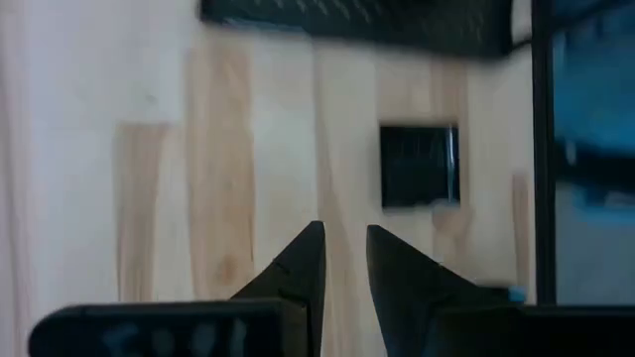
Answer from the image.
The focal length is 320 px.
delta depth the point at column 456, row 240 vs the point at column 71, row 99? Measure in mm. A rough figure will do.
61

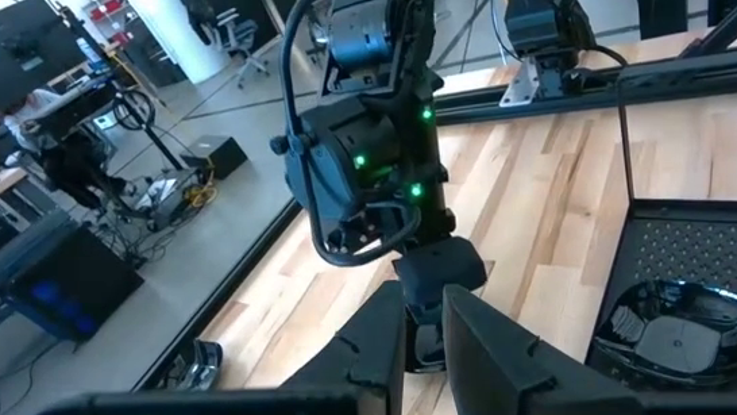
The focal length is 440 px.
delta depth the point at column 243, row 54 vs the point at column 246, row 225? Measure in mm. A rough figure will do.
2349

